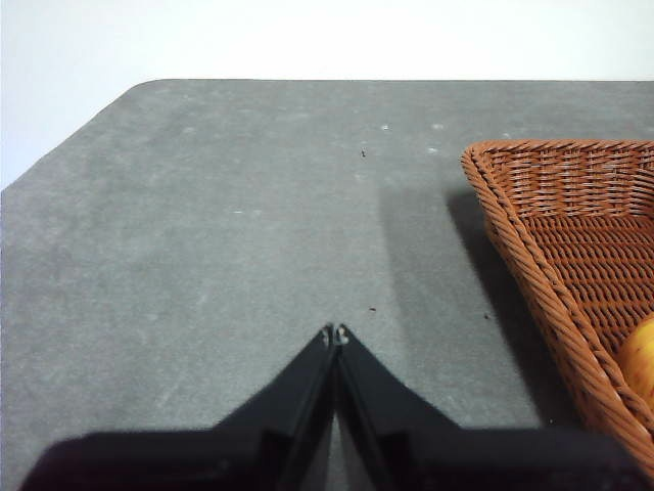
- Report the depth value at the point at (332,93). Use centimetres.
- roughly 68 cm
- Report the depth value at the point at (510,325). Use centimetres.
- roughly 30 cm
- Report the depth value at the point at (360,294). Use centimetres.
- roughly 32 cm
